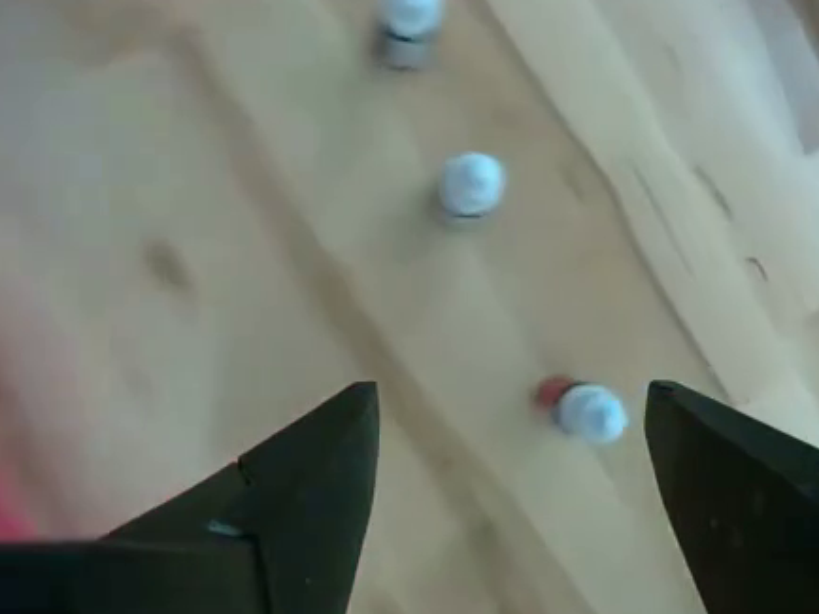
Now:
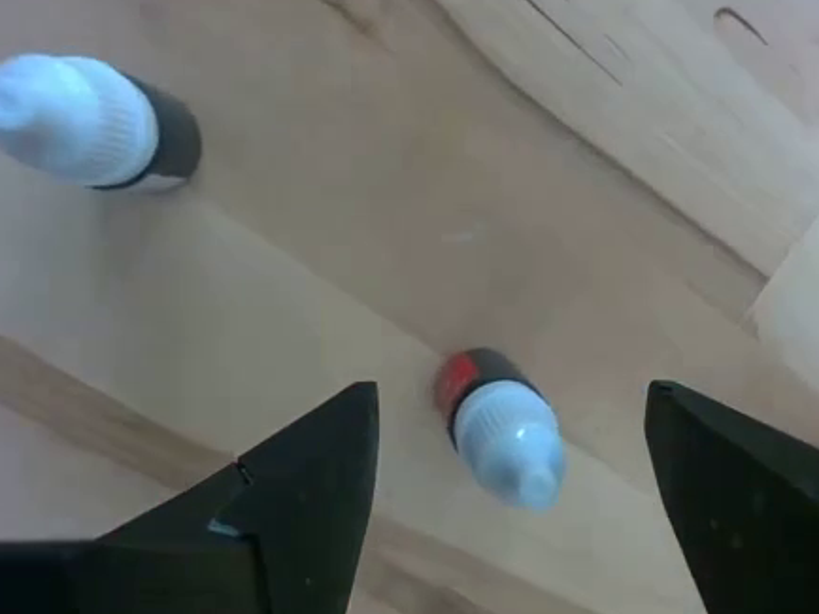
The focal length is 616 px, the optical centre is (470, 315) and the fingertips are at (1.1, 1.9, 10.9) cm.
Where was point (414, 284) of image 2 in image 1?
[548, 328]
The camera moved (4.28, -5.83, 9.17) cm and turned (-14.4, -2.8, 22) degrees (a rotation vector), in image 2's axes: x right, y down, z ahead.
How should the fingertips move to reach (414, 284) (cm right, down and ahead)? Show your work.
Same point in image 1: (548, 328)
Lens distortion: small
Without the rotation = (548, 328) rotated by (14.4, 2.8, -22) degrees = (550, 136)
Shift in y = 136 - 284 = -148 px
Pixels from centre = 136 - 315 = -179 px
Depth = (focal length * move down - pixels from centre * move ahead) / shift = (616 * (-5.83) - (-179) * 9.17) / (-148) = (-3591.28 - (-1641.43)) / (-148) = -1949.85 / (-148) = 13.2 cm
Right of the camera = (x - centre x) * depth / focal length = (414 - 470) * 13.2 / 616 = -1.2 cm
Down from the camera = (y - centre y) * depth / focal length = (284 - 315) * 13.2 / 616 = -0.7 cm
Offset = (right, down, depth) - fingertips = (-1.2, -0.7, 13.2) - (1.1, 1.9, 10.9) = (-2.3, -2.6, 2.3) cm
Would closing now pinch that exact spot? no
